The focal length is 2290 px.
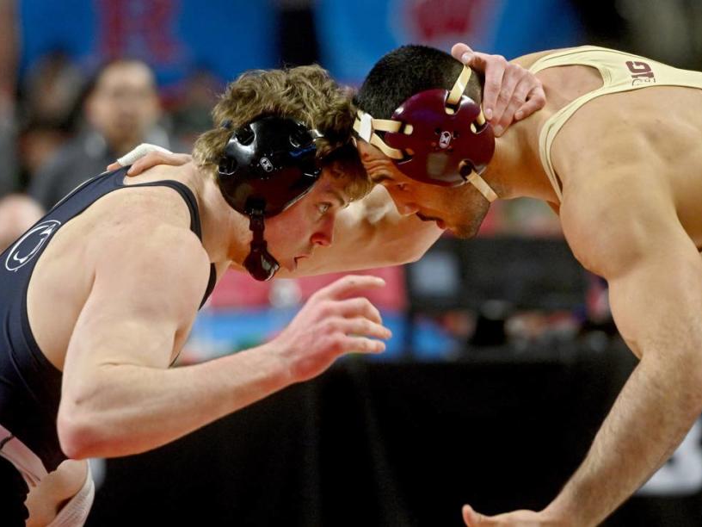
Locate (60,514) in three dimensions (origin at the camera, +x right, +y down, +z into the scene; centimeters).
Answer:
(-83, 71, 653)

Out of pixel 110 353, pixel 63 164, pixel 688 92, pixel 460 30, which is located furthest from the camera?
pixel 460 30

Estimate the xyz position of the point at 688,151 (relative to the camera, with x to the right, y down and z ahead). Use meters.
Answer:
(0.87, -0.29, 5.93)

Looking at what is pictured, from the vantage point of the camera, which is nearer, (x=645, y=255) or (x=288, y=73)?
(x=645, y=255)

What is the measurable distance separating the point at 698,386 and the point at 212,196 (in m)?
1.64

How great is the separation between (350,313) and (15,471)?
3.74 feet

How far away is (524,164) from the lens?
264 inches

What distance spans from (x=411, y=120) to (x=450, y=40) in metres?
10.9

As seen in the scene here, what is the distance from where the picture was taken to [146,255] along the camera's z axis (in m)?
5.19

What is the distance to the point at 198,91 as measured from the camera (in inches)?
679

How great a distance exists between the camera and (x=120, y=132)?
12.3 metres

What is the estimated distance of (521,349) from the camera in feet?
34.5

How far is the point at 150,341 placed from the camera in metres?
5.02

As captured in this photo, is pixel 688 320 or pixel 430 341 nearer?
pixel 688 320

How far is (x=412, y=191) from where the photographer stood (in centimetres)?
696

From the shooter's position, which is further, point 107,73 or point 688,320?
point 107,73

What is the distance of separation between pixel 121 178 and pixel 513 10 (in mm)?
11615

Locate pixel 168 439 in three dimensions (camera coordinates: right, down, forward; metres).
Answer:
(-0.39, 0.38, 4.94)

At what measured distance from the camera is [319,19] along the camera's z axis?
1767 cm

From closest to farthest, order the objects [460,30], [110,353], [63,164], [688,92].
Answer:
[110,353] → [688,92] → [63,164] → [460,30]

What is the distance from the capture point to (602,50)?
22.3 ft

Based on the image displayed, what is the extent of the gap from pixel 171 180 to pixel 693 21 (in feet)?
39.3

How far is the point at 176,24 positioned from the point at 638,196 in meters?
12.3
